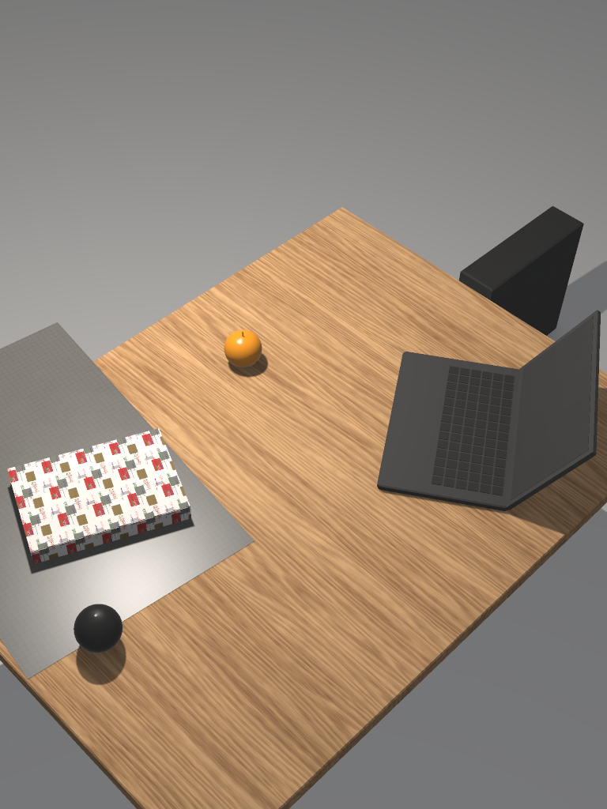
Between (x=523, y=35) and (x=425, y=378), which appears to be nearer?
(x=425, y=378)

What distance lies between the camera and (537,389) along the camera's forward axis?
187.6 cm

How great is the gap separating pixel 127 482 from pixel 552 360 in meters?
0.718

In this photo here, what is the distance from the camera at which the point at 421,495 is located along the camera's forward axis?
1.789m

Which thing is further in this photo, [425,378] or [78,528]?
[425,378]

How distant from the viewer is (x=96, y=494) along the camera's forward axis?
5.710 ft

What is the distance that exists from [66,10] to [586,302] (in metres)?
2.393

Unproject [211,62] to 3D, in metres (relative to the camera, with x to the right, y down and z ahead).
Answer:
(-0.341, -1.265, 4.236)

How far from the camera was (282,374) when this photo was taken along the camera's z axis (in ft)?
6.445

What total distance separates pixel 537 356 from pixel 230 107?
2412mm

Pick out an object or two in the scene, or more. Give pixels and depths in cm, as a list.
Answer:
- book [98, 494]: 174.0 cm

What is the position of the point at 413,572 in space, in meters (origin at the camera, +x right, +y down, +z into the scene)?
(0.164, 0.249, 1.699)

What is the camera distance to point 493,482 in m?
1.801

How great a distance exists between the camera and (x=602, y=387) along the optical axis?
196.5 centimetres

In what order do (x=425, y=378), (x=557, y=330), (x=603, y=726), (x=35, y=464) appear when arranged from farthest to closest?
(x=557, y=330) → (x=603, y=726) → (x=425, y=378) → (x=35, y=464)

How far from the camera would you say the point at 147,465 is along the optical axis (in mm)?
1781

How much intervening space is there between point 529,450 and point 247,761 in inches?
25.81

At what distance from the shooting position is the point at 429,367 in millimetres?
1968
